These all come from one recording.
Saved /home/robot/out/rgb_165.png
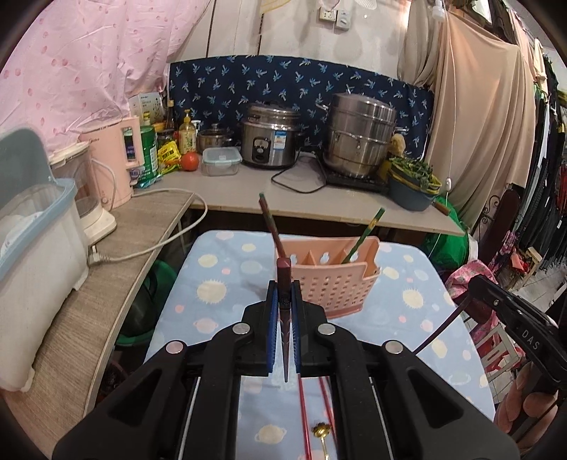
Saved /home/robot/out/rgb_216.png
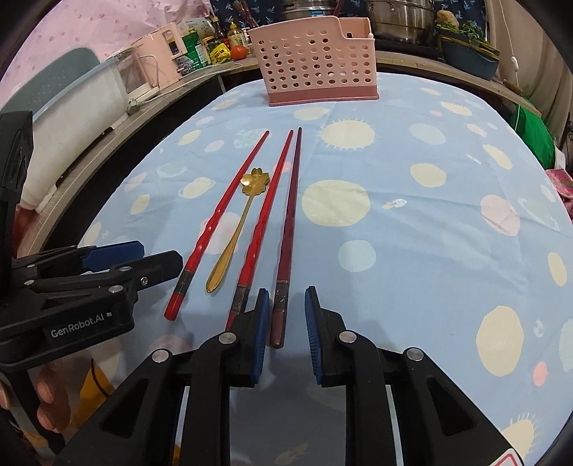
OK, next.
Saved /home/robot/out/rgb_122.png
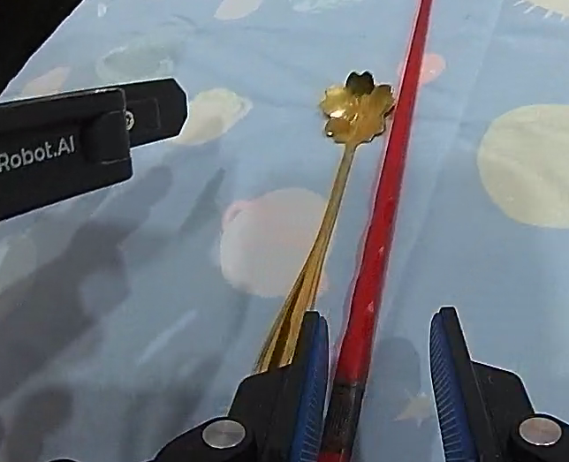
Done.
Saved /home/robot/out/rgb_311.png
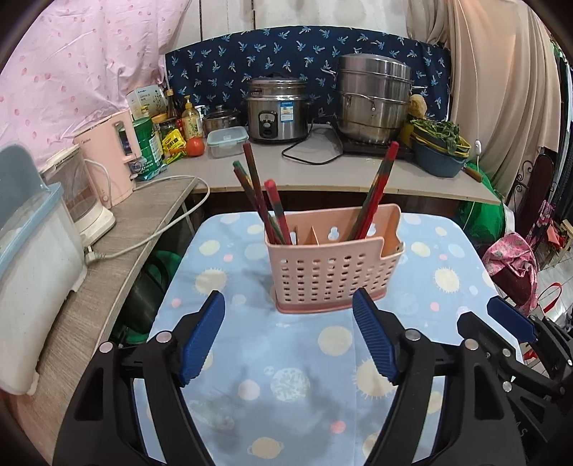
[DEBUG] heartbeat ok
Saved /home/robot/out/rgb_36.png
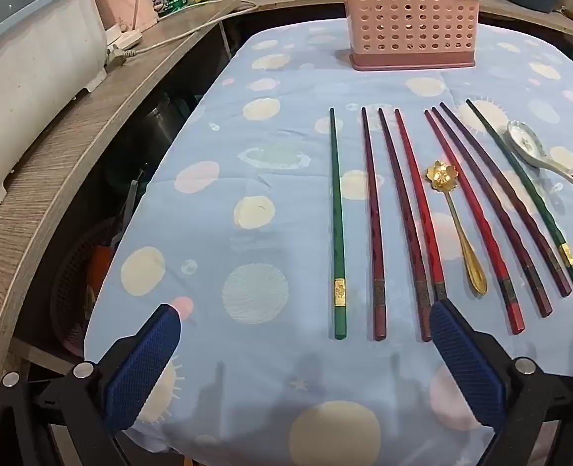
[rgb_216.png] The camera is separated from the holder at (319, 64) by 25.4 centimeters.
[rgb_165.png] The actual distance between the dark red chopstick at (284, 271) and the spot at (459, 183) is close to 148.3 centimeters.
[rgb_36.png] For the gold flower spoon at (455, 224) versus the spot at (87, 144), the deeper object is the spot at (87, 144).
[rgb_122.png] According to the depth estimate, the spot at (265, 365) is 15.7 centimeters from the camera.
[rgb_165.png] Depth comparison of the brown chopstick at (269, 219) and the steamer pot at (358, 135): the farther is the steamer pot.
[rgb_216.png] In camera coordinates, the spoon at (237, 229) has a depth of 17.4 centimeters.
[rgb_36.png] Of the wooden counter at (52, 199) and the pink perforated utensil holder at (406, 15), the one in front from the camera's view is the wooden counter.
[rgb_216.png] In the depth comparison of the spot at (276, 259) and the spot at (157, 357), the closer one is the spot at (157, 357).
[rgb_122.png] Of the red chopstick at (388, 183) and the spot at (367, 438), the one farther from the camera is the red chopstick at (388, 183).
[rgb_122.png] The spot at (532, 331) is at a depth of 13.2 centimeters.
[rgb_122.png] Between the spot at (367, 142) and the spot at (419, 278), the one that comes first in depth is the spot at (419, 278).
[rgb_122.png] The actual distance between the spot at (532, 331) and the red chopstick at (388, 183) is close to 6.8 centimeters.
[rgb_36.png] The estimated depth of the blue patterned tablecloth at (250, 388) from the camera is 17.3 centimeters.
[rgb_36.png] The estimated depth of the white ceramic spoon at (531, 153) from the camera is 22.2 centimeters.
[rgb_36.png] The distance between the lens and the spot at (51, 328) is 42.9 centimeters.
